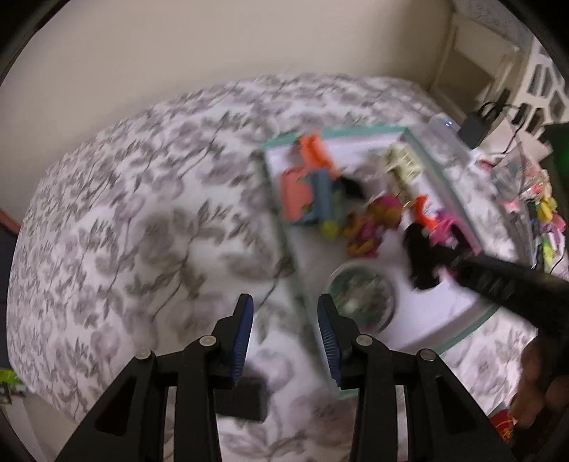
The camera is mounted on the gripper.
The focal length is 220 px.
distance from camera to the black charger block at column 242, row 398 (cm): 16.3
range offset point column 288, row 322 behind point column 378, row 329 (cm): 3.6
far object the floral cloth at column 125, row 231 vs point column 329, row 93: point column 329, row 93
the black charger block at column 242, row 398 distance from the floral cloth at column 125, row 231 (cm): 26.3
